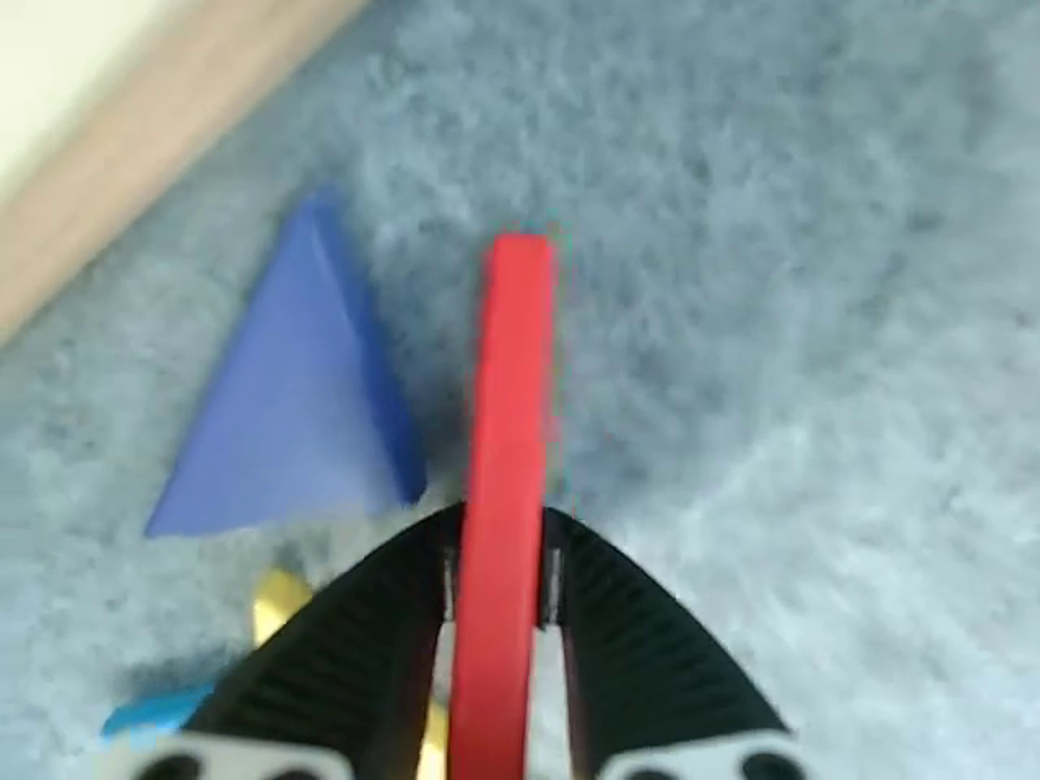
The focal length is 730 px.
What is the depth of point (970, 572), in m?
0.119
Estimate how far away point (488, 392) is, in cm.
9.2
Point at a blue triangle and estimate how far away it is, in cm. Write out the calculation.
Position in the image: (301, 429)
Edge pixels: (224, 356), (417, 442)
Span in the image = √((417 - 224)² + (442 - 356)²) = 211 px
Actual span ≈ 3.0 cm
Depth = focal length × actual span / span in the image = 730 × 3.0 / 211 = 10.4 cm
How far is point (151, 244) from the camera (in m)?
0.105
